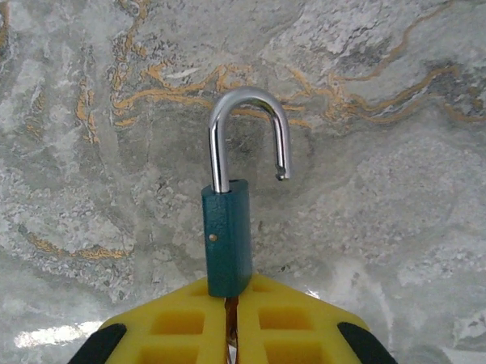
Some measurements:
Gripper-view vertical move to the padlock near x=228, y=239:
Up
